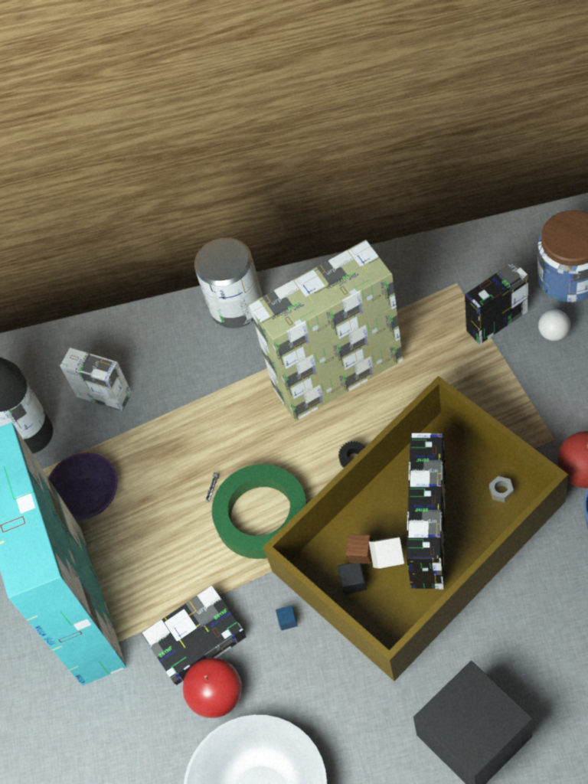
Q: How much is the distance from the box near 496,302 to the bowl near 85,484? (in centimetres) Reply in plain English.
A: I'd say 56 centimetres.
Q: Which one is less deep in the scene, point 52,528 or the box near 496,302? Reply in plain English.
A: Point 52,528, I think.
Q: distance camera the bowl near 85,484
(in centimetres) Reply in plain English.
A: About 178 centimetres.
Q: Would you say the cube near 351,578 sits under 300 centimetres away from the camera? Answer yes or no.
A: yes
